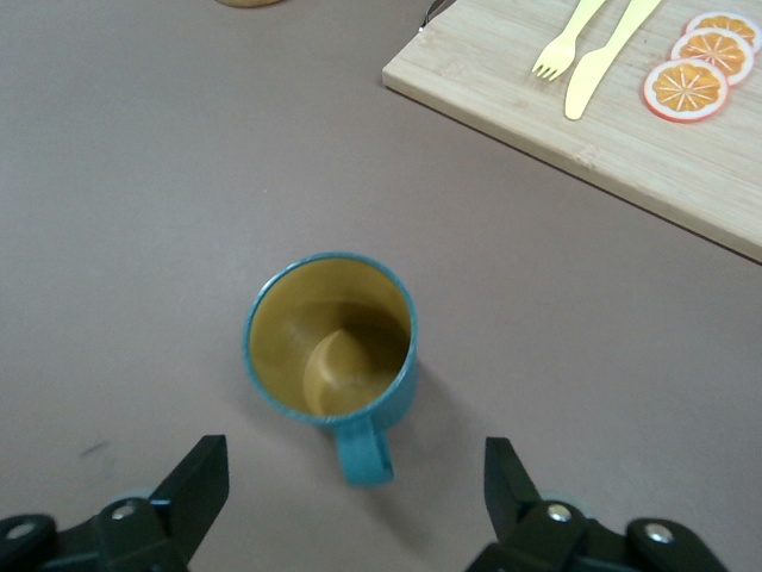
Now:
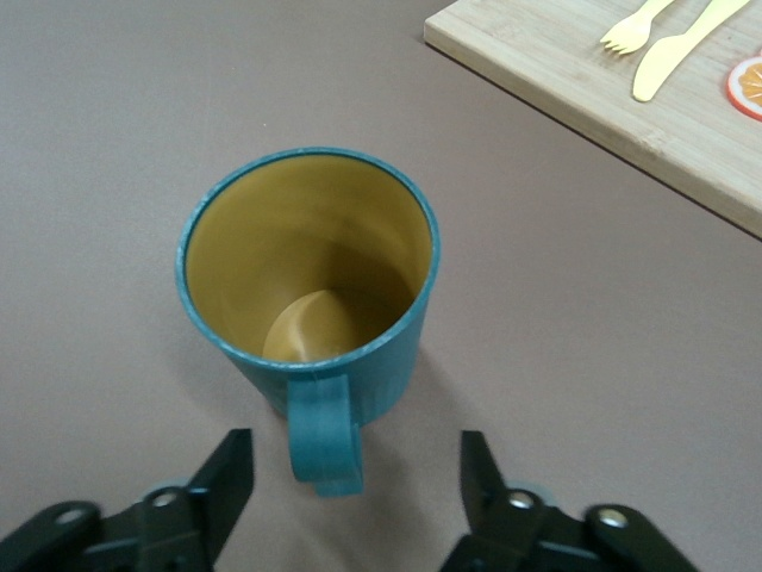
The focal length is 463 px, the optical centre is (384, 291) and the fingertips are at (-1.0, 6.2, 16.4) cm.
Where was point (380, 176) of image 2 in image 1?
[367, 267]
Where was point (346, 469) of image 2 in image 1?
[381, 477]
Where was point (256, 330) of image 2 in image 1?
[295, 374]
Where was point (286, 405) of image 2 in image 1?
[332, 438]
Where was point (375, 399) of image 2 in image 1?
[391, 416]
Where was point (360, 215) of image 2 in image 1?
[356, 286]
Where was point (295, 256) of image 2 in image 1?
[314, 316]
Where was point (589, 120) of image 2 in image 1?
[532, 144]
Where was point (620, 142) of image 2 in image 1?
[559, 159]
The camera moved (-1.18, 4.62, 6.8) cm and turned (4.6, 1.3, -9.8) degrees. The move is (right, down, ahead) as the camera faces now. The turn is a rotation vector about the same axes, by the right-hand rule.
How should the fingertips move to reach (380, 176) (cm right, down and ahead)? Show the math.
Match in image 1: (367, 267)
Lens distortion: small
With the camera's turn undone = (367, 267) rotated by (-4.6, -1.3, 9.8) degrees = (358, 301)
Shift in y = 301 - 176 = 125 px
Pixels from centre = 301 - 291 = 10 px
Depth = (focal length * move down - pixels from centre * move ahead) / shift = (463 * 4.62 - 10 * 6.8) / 125 = (2139.06 - 68) / 125 = 2071.06 / 125 = 16.6 cm
Right of the camera = (x - centre x) * depth / focal length = (380 - 384) * 16.6 / 463 = -0.1 cm
Down from the camera = (y - centre y) * depth / focal length = (176 - 291) * 16.6 / 463 = -4.1 cm
From the fingertips = (right, down, depth) - fingertips = (-0.1, -4.1, 16.6) - (-1.0, 6.2, 16.4) = (0.9, -10.3, 0.2) cm
Between the fingers? no
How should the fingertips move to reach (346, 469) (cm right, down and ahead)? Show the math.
Match in image 1: (381, 477)
Lens distortion: small
With the camera's turn undone = (381, 477) rotated by (-4.6, -1.3, 9.8) degrees = (334, 517)
Shift in y = 517 - 469 = 48 px
Pixels from centre = 517 - 291 = 226 px
Depth = (focal length * move down - pixels from centre * move ahead) / shift = (463 * 4.62 - 226 * 6.8) / 48 = (2139.06 - 1536.8) / 48 = 602.26 / 48 = 12.5 cm
Right of the camera = (x - centre x) * depth / focal length = (346 - 384) * 12.5 / 463 = -1.0 cm
Down from the camera = (y - centre y) * depth / focal length = (469 - 291) * 12.5 / 463 = 4.8 cm
From the fingertips = (right, down, depth) - fingertips = (-1.0, 4.8, 12.5) - (-1.0, 6.2, 16.4) = (0.0, -1.4, -3.9) cm
Between the fingers? maybe
